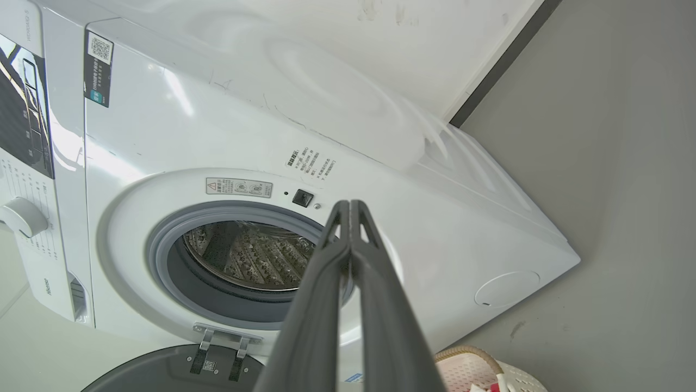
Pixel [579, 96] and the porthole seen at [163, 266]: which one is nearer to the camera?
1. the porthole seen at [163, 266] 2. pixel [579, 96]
1
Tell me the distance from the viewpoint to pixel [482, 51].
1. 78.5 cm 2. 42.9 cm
1
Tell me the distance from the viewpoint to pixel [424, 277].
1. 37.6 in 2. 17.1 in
2
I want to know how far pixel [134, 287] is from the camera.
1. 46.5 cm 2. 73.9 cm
1
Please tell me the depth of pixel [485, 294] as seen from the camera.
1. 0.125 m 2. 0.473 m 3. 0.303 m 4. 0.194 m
2
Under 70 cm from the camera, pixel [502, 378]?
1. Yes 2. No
1
